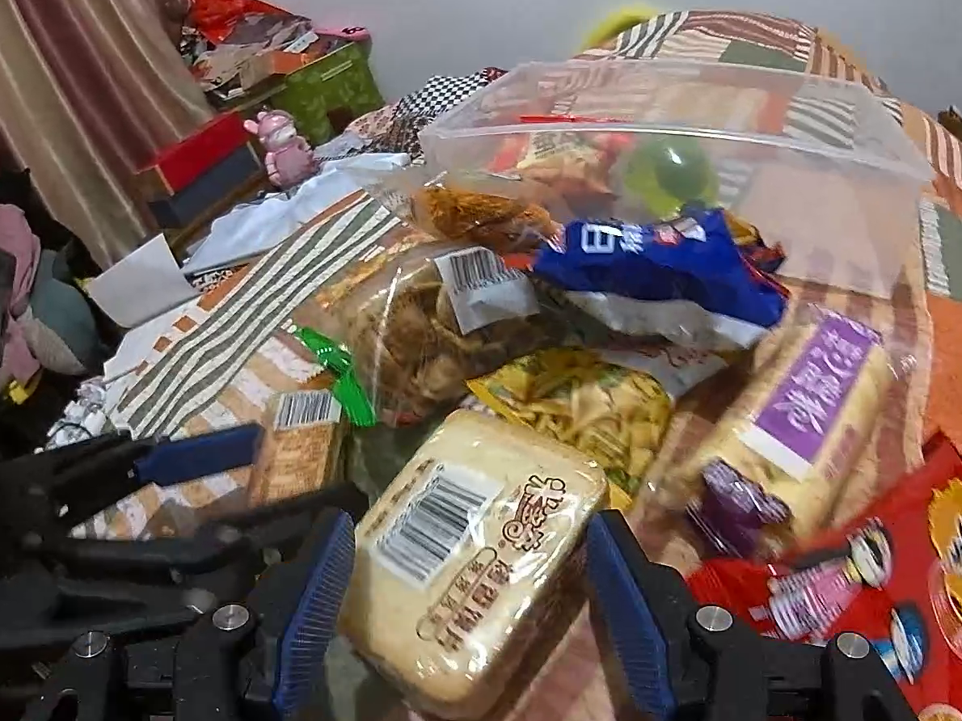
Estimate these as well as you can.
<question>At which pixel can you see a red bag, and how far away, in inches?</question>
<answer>(552,149), 8.4 in</answer>
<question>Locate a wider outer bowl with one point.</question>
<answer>I don't see a wider outer bowl.</answer>
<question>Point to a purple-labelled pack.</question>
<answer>(800,411)</answer>
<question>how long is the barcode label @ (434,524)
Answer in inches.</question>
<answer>close to 1.3 in</answer>
